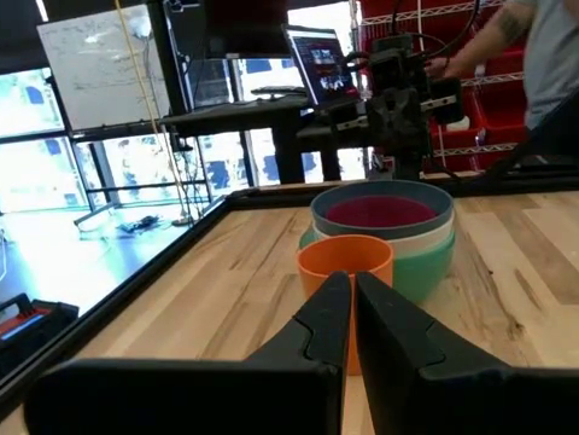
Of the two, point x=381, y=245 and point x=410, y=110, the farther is point x=410, y=110.
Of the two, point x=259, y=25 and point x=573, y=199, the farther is point x=259, y=25.
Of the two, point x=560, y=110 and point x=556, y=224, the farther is point x=560, y=110.
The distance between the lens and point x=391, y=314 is seven centimetres.
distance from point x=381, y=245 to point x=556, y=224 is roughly thirty-five centimetres
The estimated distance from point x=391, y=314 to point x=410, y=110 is fifty centimetres.
